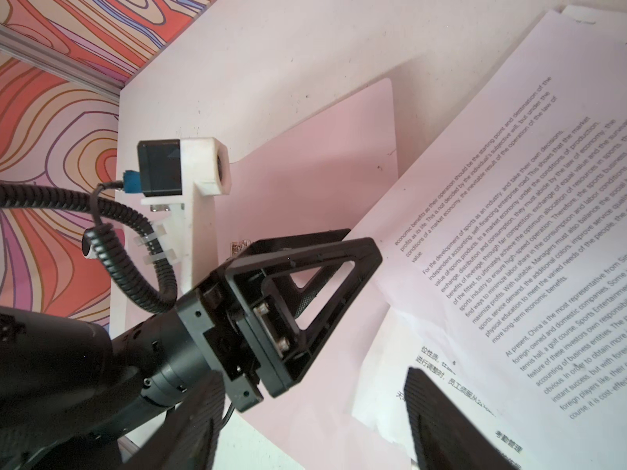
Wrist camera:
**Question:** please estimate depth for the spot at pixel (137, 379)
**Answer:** approx. 14.9 cm

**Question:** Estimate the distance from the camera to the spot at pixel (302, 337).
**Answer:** approx. 13.9 cm

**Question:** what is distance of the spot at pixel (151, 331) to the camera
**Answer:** approx. 16.2 cm

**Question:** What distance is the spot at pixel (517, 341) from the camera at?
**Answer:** approx. 18.2 cm

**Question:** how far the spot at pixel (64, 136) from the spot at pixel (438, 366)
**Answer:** approx. 81.7 cm

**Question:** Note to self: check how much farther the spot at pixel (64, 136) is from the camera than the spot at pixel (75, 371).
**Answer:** approx. 45.8 cm

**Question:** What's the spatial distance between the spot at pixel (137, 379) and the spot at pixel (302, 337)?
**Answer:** approx. 9.8 cm

